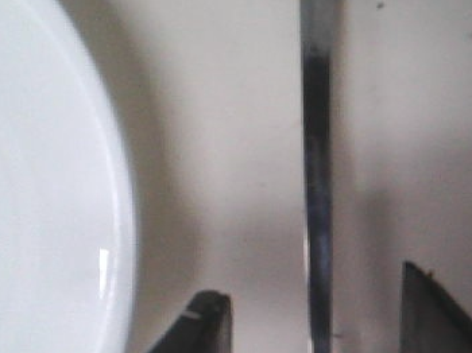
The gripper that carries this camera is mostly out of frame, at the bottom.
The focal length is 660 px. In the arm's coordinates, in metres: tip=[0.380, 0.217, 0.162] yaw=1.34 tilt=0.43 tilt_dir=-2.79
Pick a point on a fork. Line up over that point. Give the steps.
Fork: at (314, 186)
Where the gripper would land: (365, 288)
Offset right in the picture ≈ -0.011 m
Offset up in the picture ≈ 0.025 m
Picture right, in the arm's axes = (cos(yaw), sin(yaw)) = (cos(1.34), sin(1.34)) = (0.229, 0.973)
Picture up, in the arm's axes = (-sin(yaw), cos(yaw)) = (-0.973, 0.229)
Move = offset right × picture right + offset up × picture up = -0.011 × (0.229, 0.973) + 0.025 × (-0.973, 0.229) = (-0.027, -0.005) m
Target = tip + move = (0.380, 0.217) + (-0.027, -0.005) = (0.353, 0.212) m
Distance to move = √((-0.027)² + (-0.005)²) = 0.027 m
Already lined up (within 0.02 m)? 0.027 ≥ 0.02, so no
